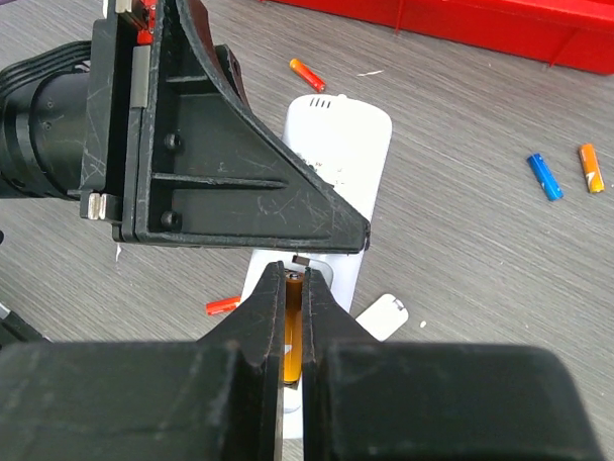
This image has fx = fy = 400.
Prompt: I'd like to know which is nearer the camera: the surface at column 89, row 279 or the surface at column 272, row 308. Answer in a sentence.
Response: Between the surface at column 89, row 279 and the surface at column 272, row 308, the one closer to the camera is the surface at column 272, row 308.

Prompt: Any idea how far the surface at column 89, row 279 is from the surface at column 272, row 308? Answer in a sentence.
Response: The distance from the surface at column 89, row 279 to the surface at column 272, row 308 is 32.1 cm.

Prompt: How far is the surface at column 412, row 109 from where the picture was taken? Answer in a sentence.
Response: The range from the camera to the surface at column 412, row 109 is 37.0 cm.

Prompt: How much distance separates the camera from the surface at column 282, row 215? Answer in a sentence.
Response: The surface at column 282, row 215 sits 14.7 cm from the camera.

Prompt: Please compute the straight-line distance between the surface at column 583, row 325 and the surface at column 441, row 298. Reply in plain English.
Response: Straight-line distance, the surface at column 583, row 325 to the surface at column 441, row 298: 11.1 cm.

